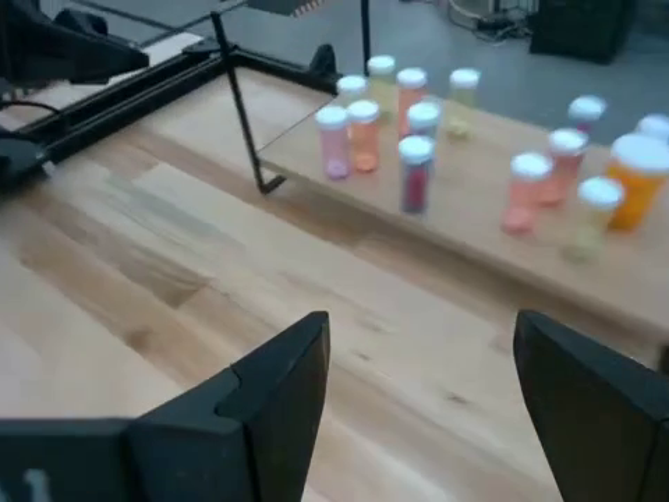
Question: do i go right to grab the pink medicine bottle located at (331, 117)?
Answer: no

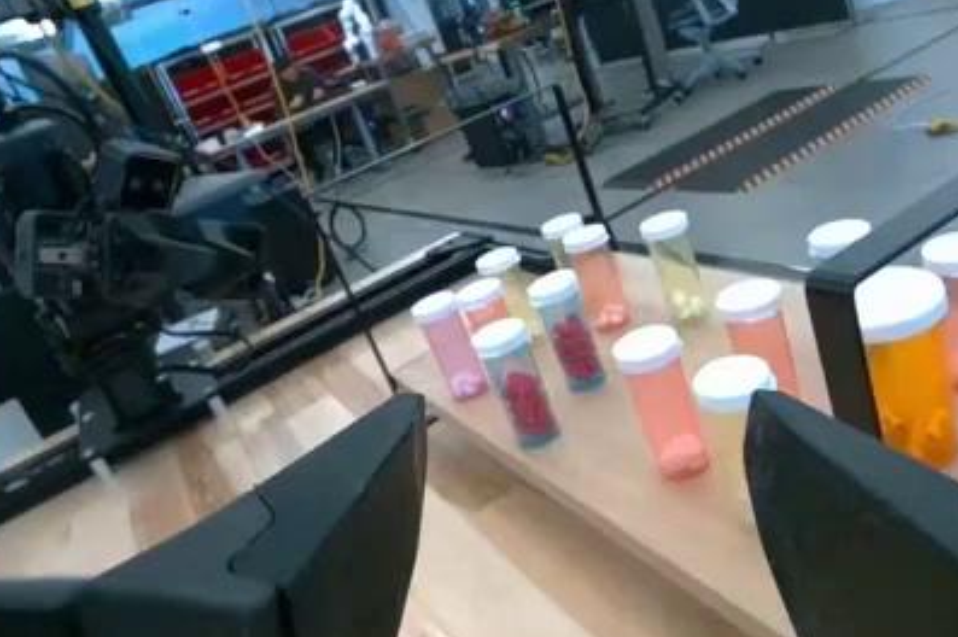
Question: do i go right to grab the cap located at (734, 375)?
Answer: yes

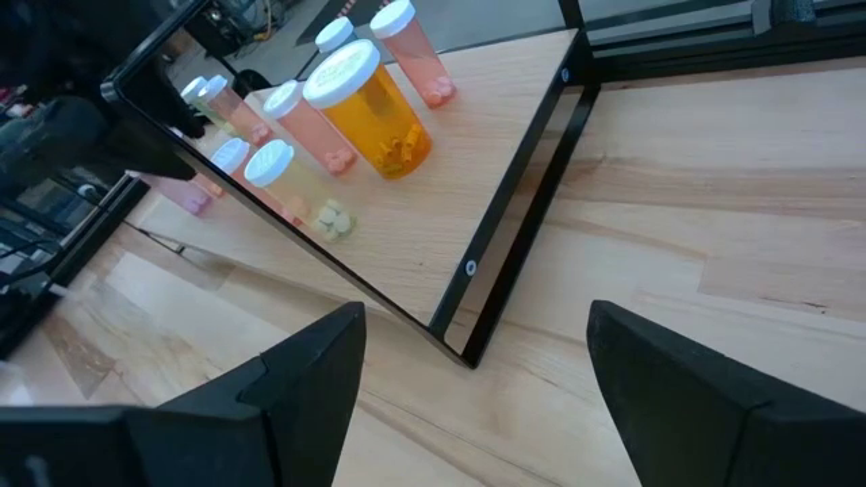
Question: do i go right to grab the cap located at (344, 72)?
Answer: no

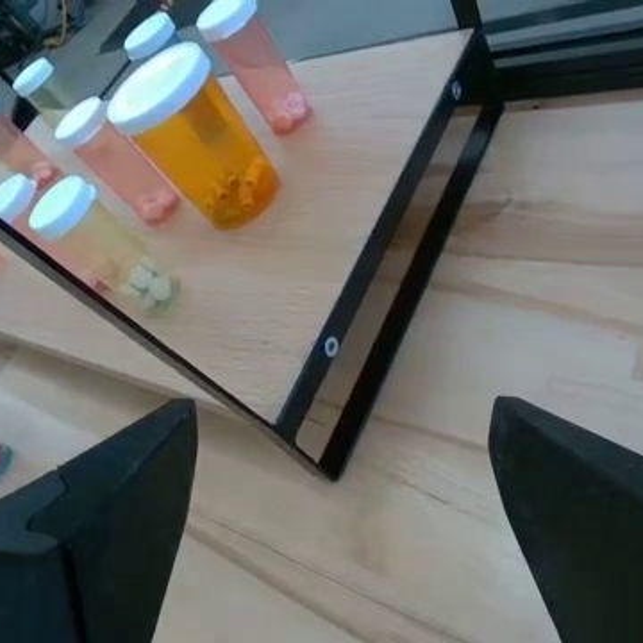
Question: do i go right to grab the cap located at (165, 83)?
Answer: no

